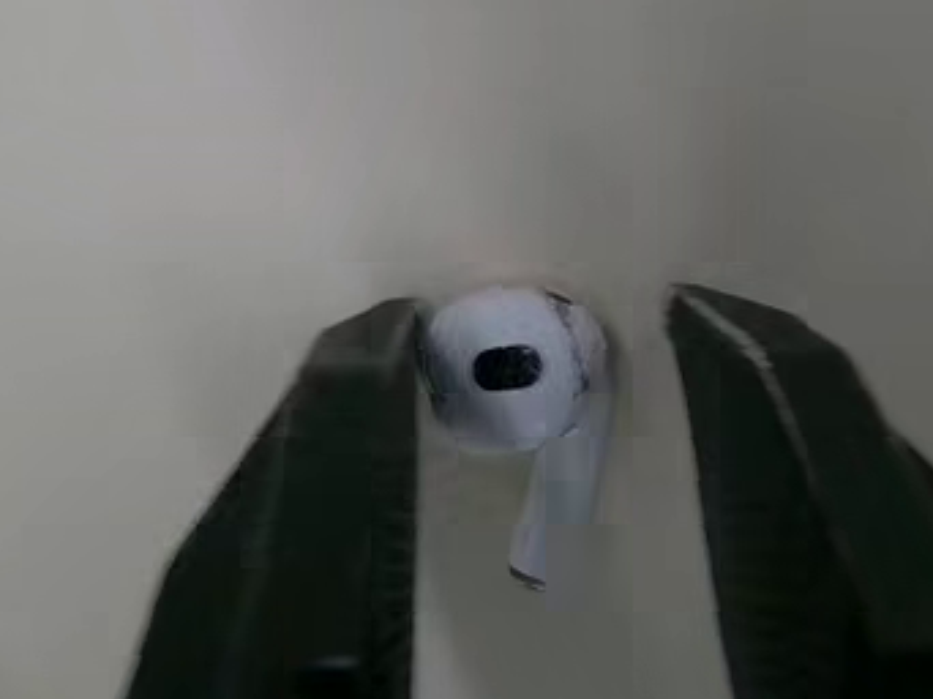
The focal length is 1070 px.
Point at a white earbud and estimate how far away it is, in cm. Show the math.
Pixel: (516, 356)
Edge pixels: (481, 294), (591, 520)
Size in the image = √((591 − 481)² + (520 − 294)²) = 251 px
Actual size ≈ 2.8 cm
Distance = focal length × actual size ÷ size in the image = 1070 × 2.8 ÷ 251 = 11.9 cm
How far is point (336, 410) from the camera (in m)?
0.075
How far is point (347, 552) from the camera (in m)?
0.066
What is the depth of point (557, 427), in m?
0.109
